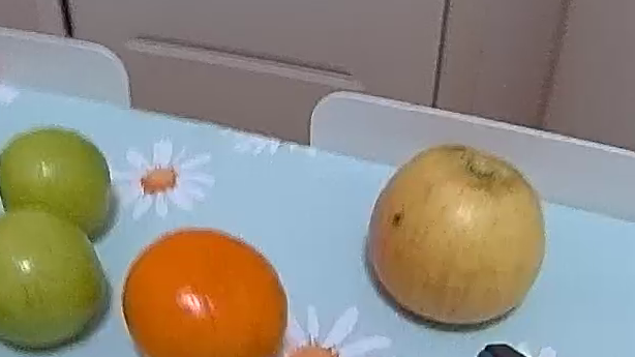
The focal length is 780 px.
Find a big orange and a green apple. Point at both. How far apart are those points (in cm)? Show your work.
Big orange: at (203, 300), depth: about 27.1 cm
Green apple: at (36, 286), depth: about 28.3 cm
Offset across the image: about 6.3 cm
Depth offset = 28.3 - 27.1 = 1.2 cm
Distance = sqrt(offset across the image^2 + depth offset^2) = sqrt(6.3^2 + 1.2^2) = 6.4 cm
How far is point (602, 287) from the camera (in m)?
0.32
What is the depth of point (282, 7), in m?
1.38
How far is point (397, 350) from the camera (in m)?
0.30
